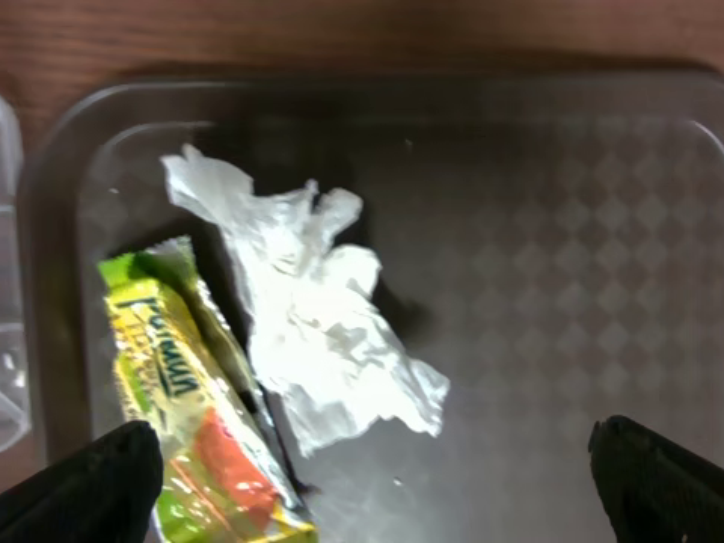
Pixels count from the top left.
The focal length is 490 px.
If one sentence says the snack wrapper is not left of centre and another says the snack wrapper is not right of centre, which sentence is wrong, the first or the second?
the first
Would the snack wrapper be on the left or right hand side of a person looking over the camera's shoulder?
left
